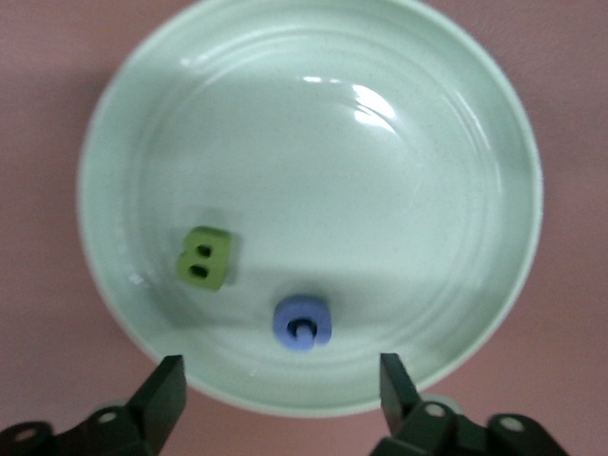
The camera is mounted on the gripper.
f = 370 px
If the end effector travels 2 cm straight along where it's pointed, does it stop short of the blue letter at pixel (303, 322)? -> Yes
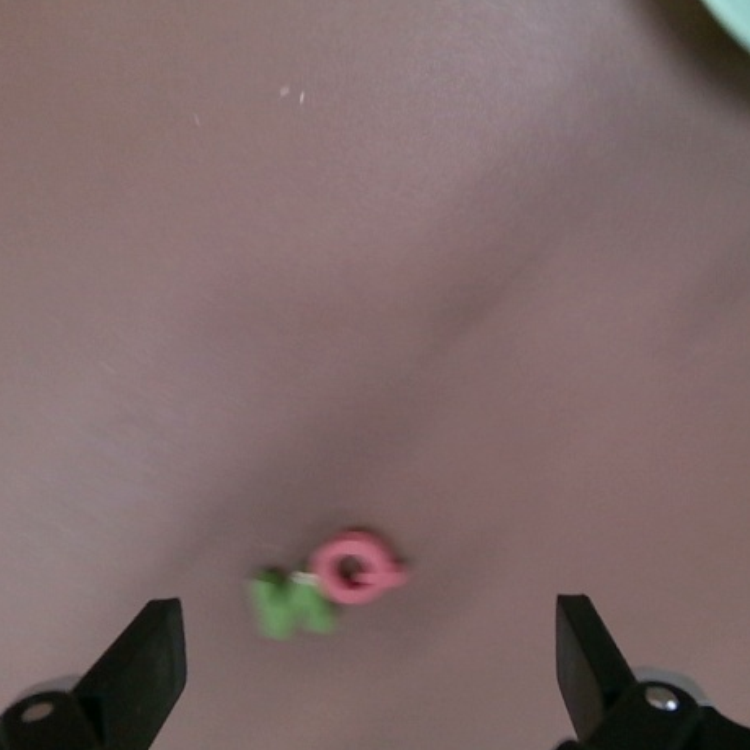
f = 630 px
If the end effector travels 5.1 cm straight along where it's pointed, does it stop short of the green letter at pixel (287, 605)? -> Yes
